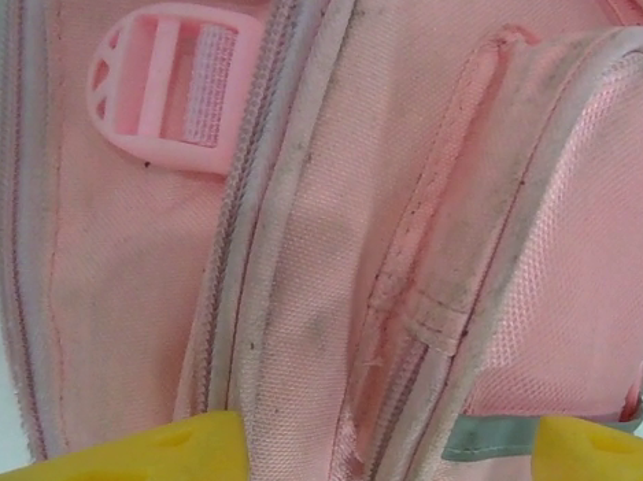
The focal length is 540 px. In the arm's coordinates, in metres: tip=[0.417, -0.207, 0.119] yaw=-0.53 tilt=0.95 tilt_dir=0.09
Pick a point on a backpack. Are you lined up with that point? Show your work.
Backpack: at (369, 200)
Where the gripper would land if lowered straight down: (311, 417)
Error right in the picture ≈ 0.010 m
Error up in the picture ≈ 0.045 m
Picture right, in the arm's axes = (cos(yaw), sin(yaw)) = (cos(-0.53), sin(-0.53)) = (0.863, -0.506)
Picture up, in the arm's axes = (-sin(yaw), cos(yaw)) = (0.506, 0.863)
Move = error right × picture right + error up × picture up = 0.010 × (0.863, -0.506) + 0.045 × (0.506, 0.863) = (0.031, 0.034) m
New position = tip + move = (0.417, -0.207) + (0.031, 0.034) = (0.448, -0.173) m
Distance to move = √(0.031² + 0.034²) = 0.046 m
Lined up (within 0.02 m)? 0.046 ≥ 0.02, so no
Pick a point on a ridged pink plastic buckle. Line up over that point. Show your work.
Ridged pink plastic buckle: at (172, 67)
Where the gripper would land if lowered straight down: (311, 417)
Error right in the picture ≈ -0.013 m
Error up in the picture ≈ 0.076 m
Picture right, in the arm's axes = (cos(yaw), sin(yaw)) = (cos(-0.53), sin(-0.53)) = (0.863, -0.506)
Picture up, in the arm's axes = (-sin(yaw), cos(yaw)) = (0.506, 0.863)
Move = error right × picture right + error up × picture up = -0.013 × (0.863, -0.506) + 0.076 × (0.506, 0.863) = (0.027, 0.072) m
New position = tip + move = (0.417, -0.207) + (0.027, 0.072) = (0.444, -0.135) m
Distance to move = √(0.027² + 0.072²) = 0.077 m
Lined up before moving (within 0.02 m)? 0.077 ≥ 0.02, so no
